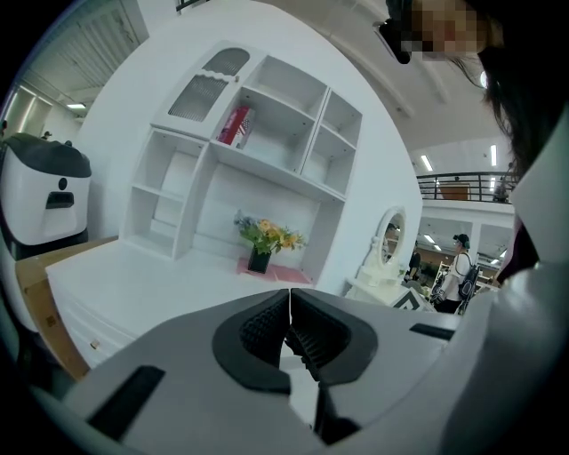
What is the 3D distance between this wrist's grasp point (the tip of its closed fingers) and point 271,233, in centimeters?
44.5

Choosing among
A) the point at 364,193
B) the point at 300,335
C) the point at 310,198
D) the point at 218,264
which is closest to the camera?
the point at 300,335

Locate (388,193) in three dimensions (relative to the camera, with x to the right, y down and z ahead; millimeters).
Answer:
(1063, -346, 1185)

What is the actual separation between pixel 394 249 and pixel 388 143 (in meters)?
1.232

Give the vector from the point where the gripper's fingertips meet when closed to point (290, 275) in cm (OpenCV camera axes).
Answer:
(1.6, 23.1, 64.3)

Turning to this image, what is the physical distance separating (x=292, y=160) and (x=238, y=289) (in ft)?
2.237

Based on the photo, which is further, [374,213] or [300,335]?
[374,213]

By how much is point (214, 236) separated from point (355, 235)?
1.060m

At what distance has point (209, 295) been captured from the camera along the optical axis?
14.54 inches

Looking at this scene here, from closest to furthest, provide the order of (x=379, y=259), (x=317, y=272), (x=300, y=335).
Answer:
(x=300, y=335) → (x=317, y=272) → (x=379, y=259)

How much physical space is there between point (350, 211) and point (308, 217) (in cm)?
39.5

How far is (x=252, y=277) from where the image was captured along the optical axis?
1.934 ft

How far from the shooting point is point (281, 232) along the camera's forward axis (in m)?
0.540

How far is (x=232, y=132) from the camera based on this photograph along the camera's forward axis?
0.517 m

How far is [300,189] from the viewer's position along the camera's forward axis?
750 millimetres

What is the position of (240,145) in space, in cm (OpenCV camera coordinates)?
(-21.6, -38.4, 56.0)

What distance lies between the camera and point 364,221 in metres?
1.095

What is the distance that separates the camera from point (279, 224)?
2.698 ft

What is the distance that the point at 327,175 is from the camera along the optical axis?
864 mm

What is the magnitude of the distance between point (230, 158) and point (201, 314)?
671 millimetres

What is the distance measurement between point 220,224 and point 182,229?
245 mm

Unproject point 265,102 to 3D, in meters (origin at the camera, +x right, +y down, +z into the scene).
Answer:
(-0.101, -0.602, 0.510)

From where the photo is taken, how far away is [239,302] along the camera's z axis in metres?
0.079

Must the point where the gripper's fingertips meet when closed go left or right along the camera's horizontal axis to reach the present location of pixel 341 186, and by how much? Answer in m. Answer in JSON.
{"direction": "right", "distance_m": 0.308}

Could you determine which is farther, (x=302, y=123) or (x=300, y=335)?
(x=302, y=123)

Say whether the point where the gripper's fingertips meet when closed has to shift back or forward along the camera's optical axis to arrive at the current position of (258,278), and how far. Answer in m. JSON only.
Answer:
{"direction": "forward", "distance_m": 0.488}

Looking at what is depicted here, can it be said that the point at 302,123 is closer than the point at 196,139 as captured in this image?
No
